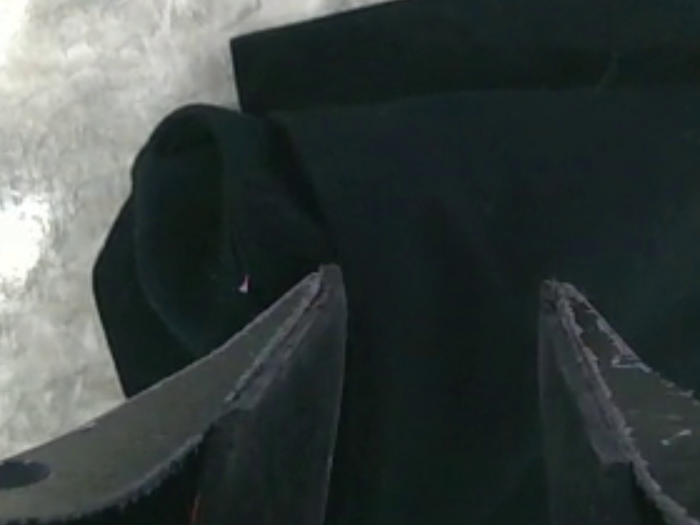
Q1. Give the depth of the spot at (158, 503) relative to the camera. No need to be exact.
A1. It's 7 centimeters away.

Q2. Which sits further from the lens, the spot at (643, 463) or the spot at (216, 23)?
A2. The spot at (216, 23) is further.

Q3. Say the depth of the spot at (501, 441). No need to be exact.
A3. 20 centimeters.

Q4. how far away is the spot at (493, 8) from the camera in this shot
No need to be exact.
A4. Roughly 23 centimeters.

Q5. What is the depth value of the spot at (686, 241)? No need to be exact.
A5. Looks like 22 centimeters.

